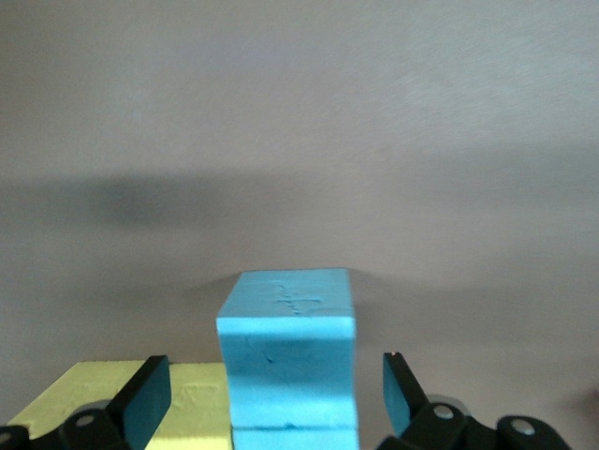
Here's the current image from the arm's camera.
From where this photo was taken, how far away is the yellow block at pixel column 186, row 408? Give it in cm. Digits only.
19.7

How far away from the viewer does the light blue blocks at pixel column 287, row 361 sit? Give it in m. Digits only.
0.166

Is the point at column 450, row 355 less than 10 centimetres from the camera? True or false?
false

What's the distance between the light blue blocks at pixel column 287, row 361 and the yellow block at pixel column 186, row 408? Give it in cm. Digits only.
7.5

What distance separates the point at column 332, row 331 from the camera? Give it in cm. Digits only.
16.2

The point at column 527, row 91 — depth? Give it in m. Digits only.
0.186

